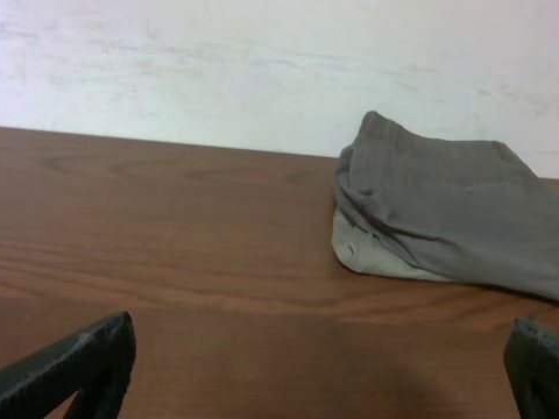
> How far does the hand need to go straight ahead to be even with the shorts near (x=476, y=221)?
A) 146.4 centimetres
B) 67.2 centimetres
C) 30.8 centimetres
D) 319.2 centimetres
C
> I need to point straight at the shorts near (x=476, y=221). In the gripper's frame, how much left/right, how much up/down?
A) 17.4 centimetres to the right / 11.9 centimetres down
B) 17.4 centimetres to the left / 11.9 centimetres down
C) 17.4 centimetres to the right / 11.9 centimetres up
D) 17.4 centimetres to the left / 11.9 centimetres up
A
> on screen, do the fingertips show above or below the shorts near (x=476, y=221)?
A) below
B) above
A
